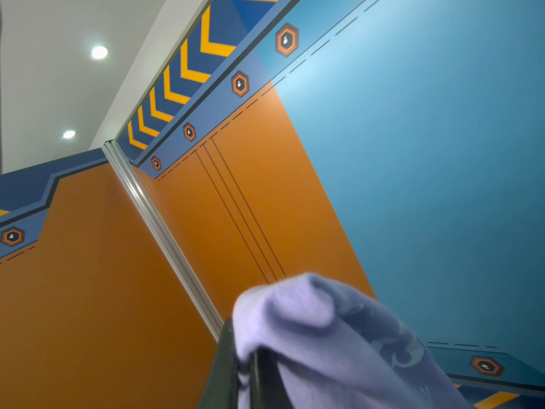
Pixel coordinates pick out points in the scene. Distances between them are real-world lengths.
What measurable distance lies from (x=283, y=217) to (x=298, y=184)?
0.306 feet

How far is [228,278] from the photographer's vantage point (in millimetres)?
767

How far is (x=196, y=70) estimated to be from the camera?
0.50 metres

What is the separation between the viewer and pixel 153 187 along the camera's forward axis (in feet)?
2.47

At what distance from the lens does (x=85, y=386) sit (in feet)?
1.85

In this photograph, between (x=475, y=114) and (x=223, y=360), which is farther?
(x=475, y=114)

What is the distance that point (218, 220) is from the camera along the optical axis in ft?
2.21

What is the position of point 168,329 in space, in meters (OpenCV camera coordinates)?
(-0.357, 0.400, 0.761)

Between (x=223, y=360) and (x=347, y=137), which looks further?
(x=347, y=137)

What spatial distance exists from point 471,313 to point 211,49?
68.8 centimetres

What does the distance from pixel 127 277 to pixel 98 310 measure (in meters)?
0.11

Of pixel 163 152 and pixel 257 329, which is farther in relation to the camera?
pixel 163 152

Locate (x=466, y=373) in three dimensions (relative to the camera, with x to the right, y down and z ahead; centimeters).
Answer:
(38.4, 31.5, 52.4)

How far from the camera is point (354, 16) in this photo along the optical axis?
356 mm

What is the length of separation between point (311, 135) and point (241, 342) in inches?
16.55

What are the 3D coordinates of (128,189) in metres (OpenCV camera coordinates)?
(-0.511, -0.051, 0.759)

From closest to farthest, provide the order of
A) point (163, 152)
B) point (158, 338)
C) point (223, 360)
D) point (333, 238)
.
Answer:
point (223, 360)
point (333, 238)
point (163, 152)
point (158, 338)

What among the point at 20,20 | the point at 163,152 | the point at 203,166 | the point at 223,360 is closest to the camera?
the point at 223,360

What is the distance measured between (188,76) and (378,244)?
0.54m

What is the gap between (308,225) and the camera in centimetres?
54.3

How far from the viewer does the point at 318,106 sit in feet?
1.40

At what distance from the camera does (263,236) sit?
619 mm

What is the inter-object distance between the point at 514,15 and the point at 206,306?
0.97 meters
